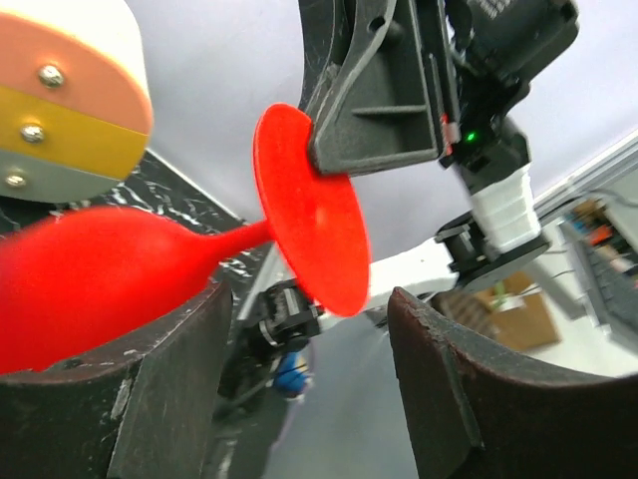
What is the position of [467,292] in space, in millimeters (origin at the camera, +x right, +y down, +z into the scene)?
(213, 70, 534)

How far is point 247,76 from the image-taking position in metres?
0.641

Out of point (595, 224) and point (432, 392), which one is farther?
point (595, 224)

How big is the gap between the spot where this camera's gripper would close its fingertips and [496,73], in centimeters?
20.3

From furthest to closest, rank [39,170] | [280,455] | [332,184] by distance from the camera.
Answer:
[280,455]
[39,170]
[332,184]

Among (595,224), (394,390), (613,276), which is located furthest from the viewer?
(595,224)

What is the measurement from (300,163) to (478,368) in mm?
90

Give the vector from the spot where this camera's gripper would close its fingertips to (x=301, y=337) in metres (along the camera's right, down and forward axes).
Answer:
(-0.012, 0.106, 0.361)

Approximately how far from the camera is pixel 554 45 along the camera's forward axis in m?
0.250

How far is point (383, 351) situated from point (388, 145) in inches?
27.36

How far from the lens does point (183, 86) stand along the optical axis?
667 mm

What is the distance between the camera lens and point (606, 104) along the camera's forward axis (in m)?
0.574

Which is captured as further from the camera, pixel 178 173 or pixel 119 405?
pixel 178 173

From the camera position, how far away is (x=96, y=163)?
0.466 m

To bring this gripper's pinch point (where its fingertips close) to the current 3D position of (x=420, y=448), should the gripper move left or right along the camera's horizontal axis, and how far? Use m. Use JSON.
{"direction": "right", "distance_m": 0.030}

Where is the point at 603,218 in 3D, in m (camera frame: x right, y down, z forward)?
(2.077, -0.171, 2.741)

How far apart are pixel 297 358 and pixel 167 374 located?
0.558 meters

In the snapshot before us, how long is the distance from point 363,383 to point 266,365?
0.224m

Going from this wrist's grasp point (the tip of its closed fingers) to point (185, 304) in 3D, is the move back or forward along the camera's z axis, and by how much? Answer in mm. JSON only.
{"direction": "back", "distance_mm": 32}

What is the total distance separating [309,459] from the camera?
21.47 inches

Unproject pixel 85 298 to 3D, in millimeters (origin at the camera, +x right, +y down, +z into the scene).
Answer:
(-77, 19, 131)

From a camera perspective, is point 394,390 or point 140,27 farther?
point 394,390

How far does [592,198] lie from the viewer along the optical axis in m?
0.628

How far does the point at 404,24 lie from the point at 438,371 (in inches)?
6.45

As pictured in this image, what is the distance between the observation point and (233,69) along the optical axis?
0.638 meters

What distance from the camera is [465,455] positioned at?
7.1 centimetres

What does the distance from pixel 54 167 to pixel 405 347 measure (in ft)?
1.590
